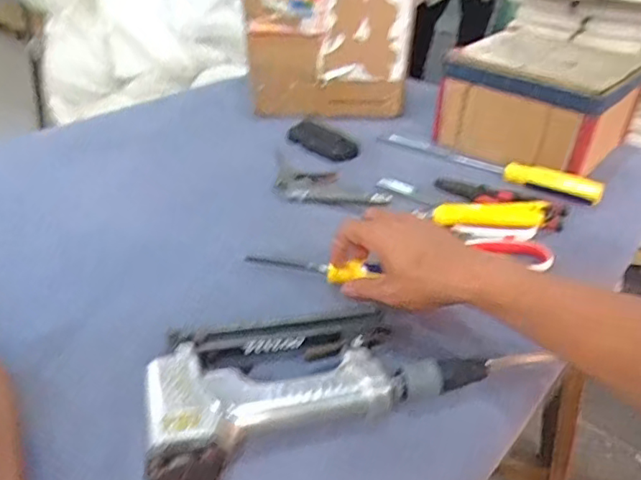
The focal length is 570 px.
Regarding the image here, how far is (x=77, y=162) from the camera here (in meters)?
0.69

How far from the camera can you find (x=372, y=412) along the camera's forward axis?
0.41m

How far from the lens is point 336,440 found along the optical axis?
0.39m

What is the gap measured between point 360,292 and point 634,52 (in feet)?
4.26

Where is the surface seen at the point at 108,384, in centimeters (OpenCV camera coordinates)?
(-16.6, 11.3, 45.0)

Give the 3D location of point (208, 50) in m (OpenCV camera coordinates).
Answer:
(-0.285, -0.480, 1.454)

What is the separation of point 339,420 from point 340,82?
0.55 metres

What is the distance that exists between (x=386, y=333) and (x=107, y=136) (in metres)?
0.46

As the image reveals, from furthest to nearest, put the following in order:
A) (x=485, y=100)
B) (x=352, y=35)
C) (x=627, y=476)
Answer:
(x=627, y=476)
(x=352, y=35)
(x=485, y=100)

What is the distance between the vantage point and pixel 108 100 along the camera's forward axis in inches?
62.77

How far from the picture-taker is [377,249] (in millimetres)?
480

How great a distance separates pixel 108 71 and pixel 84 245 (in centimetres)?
124.5

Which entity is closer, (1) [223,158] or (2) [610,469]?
(1) [223,158]

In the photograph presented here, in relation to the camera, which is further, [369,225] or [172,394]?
[369,225]

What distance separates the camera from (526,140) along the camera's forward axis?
2.477 ft

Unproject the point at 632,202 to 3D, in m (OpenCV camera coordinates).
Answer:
(0.389, -0.046, 0.715)

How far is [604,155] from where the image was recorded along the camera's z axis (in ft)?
2.63

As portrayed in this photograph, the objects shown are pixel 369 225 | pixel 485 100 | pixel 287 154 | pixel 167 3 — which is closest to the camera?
pixel 369 225

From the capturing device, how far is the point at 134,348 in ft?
1.61

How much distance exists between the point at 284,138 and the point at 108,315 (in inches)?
14.67

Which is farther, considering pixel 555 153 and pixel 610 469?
pixel 610 469

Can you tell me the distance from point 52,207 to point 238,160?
22.8 centimetres

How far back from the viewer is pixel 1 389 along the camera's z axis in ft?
1.29
